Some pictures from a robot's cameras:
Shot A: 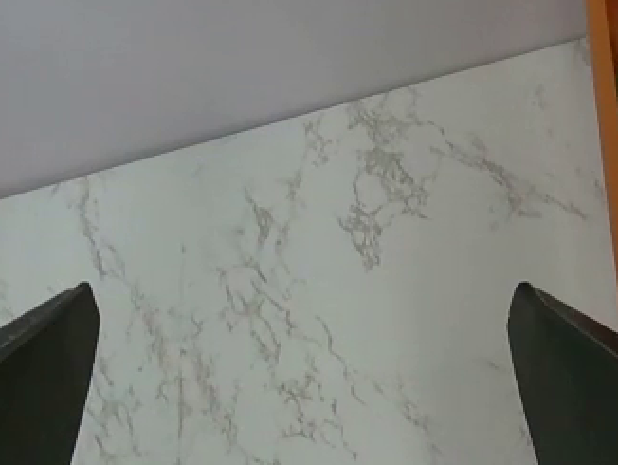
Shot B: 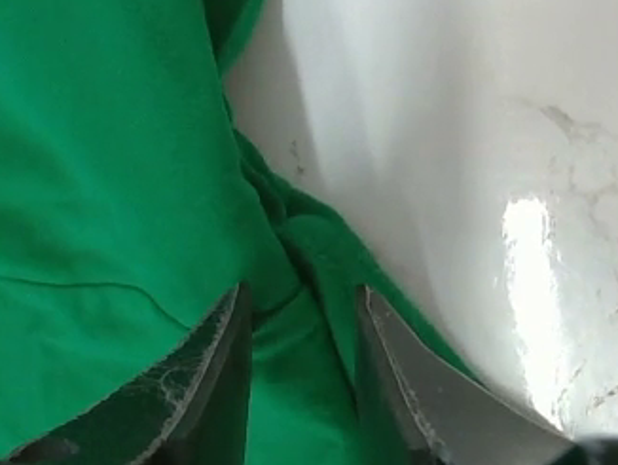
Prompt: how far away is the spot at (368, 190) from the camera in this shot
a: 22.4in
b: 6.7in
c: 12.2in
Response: b

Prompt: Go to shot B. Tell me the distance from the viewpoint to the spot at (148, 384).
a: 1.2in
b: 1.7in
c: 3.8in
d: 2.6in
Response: c

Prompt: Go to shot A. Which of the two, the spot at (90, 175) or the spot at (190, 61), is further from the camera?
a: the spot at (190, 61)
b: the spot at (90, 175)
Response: b

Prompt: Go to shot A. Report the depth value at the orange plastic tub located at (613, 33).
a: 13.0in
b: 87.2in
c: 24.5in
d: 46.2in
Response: a

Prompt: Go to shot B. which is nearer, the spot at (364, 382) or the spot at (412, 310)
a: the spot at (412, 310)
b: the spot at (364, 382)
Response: b

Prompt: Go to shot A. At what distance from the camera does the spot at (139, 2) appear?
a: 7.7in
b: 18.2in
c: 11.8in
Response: b

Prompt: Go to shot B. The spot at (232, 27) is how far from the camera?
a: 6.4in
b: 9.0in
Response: a

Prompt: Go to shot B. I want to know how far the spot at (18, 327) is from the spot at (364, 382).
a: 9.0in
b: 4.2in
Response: b

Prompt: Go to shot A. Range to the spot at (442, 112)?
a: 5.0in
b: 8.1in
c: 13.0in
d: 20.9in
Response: d

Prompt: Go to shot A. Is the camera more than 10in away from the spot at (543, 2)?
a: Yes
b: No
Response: a

